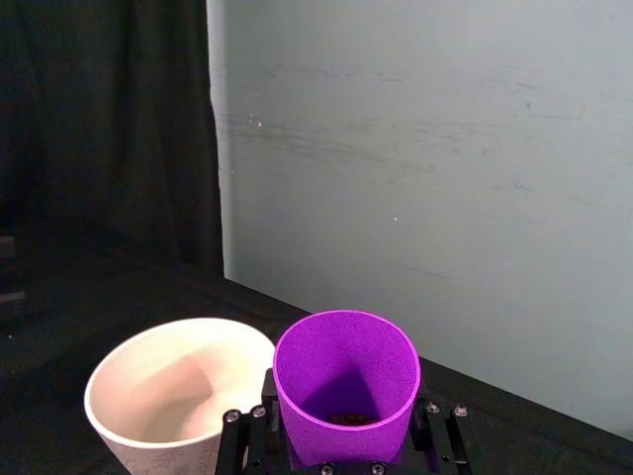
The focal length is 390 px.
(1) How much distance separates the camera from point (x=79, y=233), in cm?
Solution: 71
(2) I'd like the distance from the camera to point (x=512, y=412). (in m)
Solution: 0.36
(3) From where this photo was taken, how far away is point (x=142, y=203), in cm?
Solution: 86
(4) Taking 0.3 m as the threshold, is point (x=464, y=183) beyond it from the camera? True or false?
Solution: true
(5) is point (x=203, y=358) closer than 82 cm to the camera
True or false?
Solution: true
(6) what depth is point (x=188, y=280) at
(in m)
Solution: 0.56
